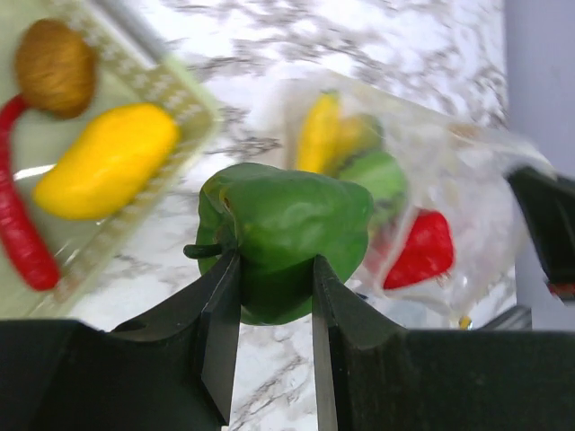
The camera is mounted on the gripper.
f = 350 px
The overall length of the yellow fruit at pixel (122, 147) works out to 0.110 m.
The depth of the green pepper at pixel (284, 217) is 0.132 m.
Relative to the camera, the brown fruit at pixel (55, 65) sits at a depth of 0.247 m.
